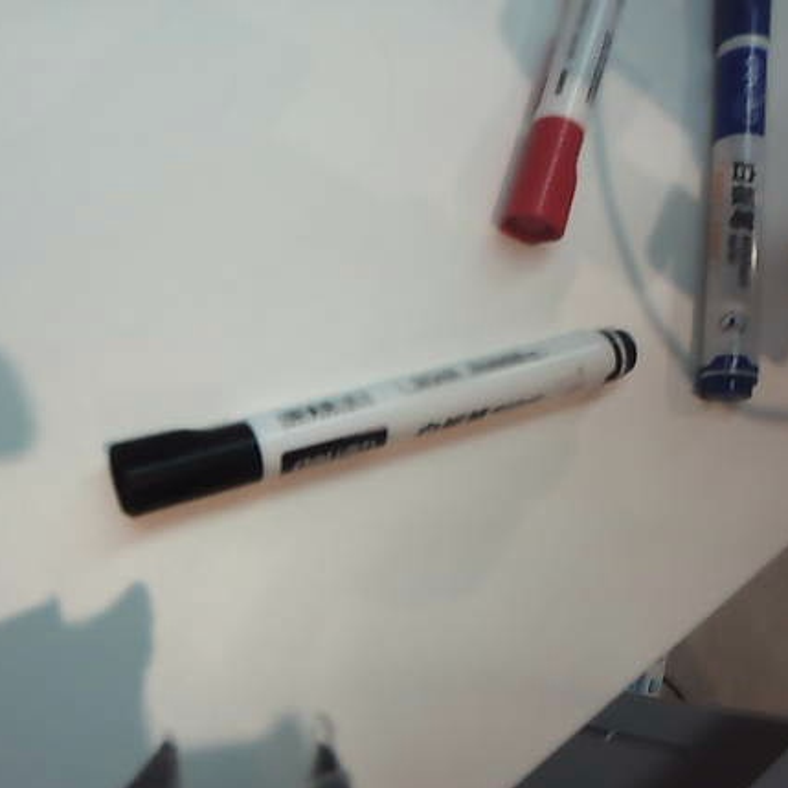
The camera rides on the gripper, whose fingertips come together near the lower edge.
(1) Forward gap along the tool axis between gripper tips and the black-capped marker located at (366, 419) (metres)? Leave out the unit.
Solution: 0.109
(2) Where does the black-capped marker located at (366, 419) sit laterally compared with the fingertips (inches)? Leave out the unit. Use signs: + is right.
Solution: 0.7
